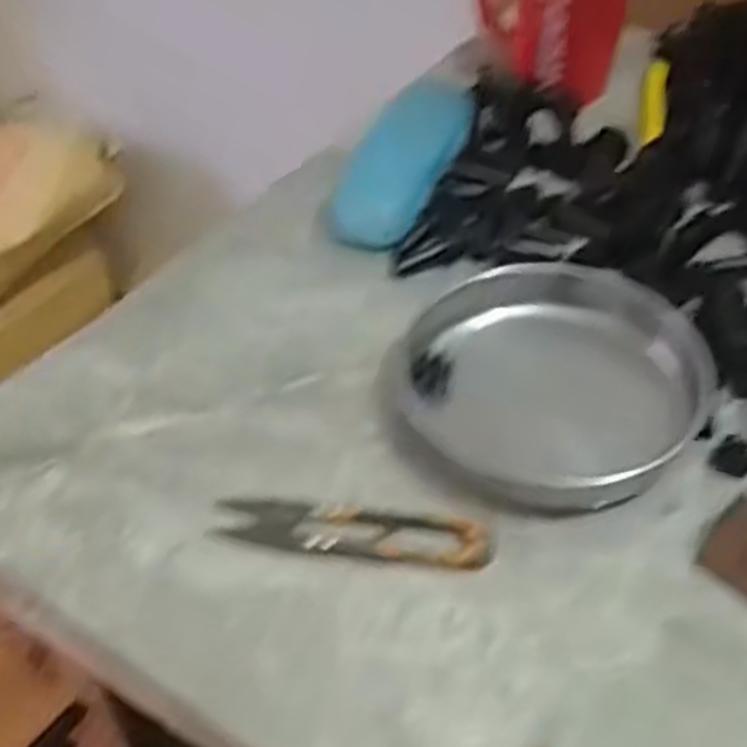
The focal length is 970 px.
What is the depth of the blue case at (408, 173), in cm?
58.9
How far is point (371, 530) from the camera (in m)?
0.402
